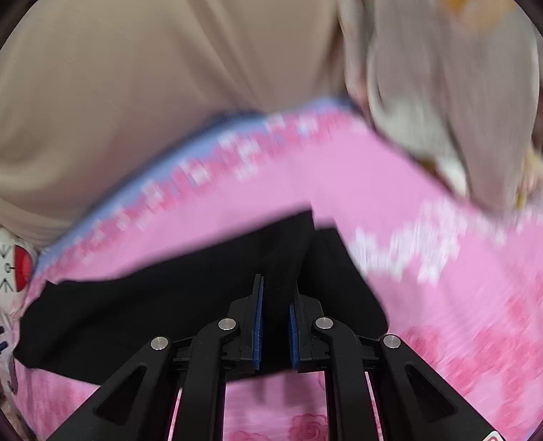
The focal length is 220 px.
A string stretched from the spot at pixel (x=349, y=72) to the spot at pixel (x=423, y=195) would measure 20.8 cm.
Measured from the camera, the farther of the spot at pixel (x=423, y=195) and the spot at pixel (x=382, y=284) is the spot at pixel (x=423, y=195).
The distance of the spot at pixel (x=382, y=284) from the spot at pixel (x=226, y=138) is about 36.0 cm.
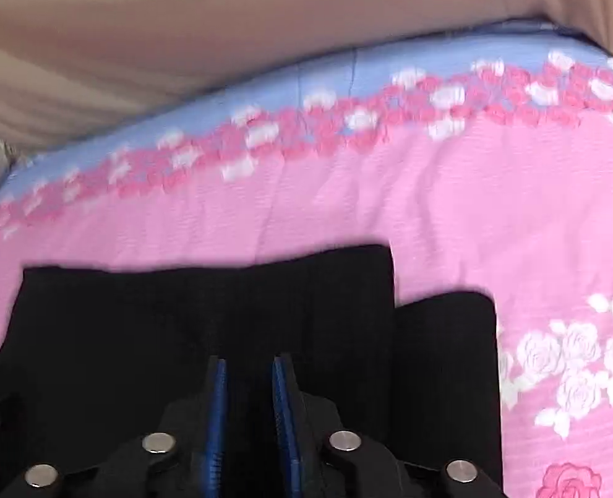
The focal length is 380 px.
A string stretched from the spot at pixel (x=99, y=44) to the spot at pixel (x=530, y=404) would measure 53.2 cm.
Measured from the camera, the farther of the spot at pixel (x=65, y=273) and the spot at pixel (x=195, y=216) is the spot at pixel (x=195, y=216).
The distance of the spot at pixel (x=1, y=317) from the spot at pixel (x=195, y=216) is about 25.2 cm.
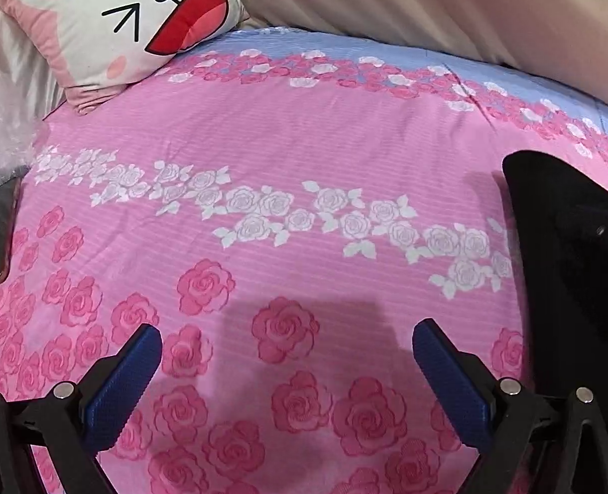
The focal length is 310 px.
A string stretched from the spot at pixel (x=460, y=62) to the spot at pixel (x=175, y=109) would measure 44.2 cm.
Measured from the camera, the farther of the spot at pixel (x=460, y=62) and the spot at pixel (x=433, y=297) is the spot at pixel (x=460, y=62).
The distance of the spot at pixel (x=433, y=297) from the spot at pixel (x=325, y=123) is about 19.7 cm.
